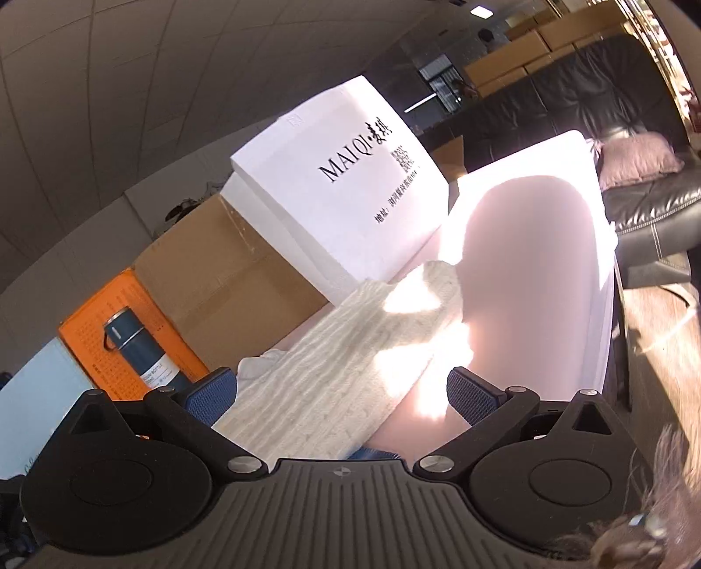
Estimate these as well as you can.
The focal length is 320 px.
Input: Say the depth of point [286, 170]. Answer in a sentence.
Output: From where the picture was taken, point [286, 170] is about 0.40 meters away.
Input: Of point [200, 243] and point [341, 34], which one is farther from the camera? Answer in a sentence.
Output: Checking point [341, 34] against point [200, 243], the farther from the camera turns out to be point [341, 34].
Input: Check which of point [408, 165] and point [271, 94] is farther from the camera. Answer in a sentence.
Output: In this photo, of point [408, 165] and point [271, 94], the more distant one is point [271, 94].
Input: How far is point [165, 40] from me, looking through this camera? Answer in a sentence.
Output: Point [165, 40] has a depth from the camera of 1.62 meters.
